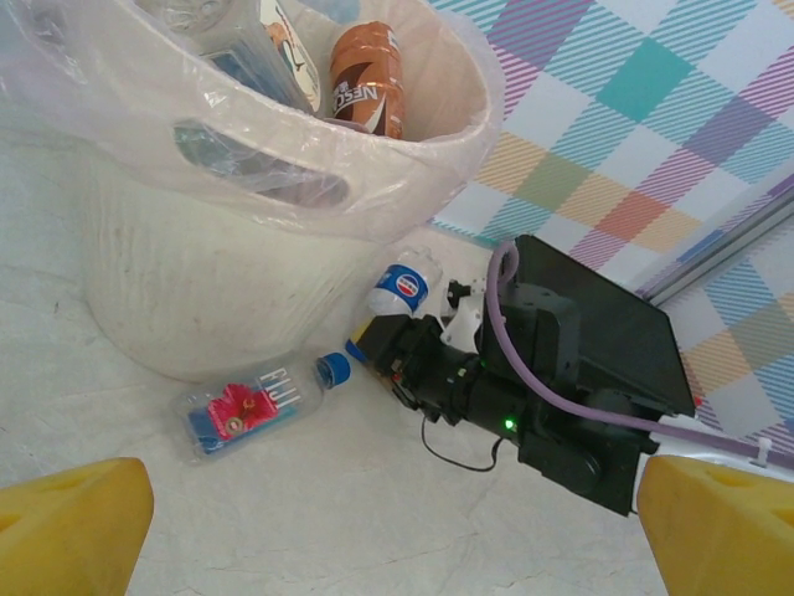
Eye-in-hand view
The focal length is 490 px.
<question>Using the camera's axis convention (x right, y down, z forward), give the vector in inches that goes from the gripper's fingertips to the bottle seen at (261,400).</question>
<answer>(-4.1, 1.8, 11.8)</answer>
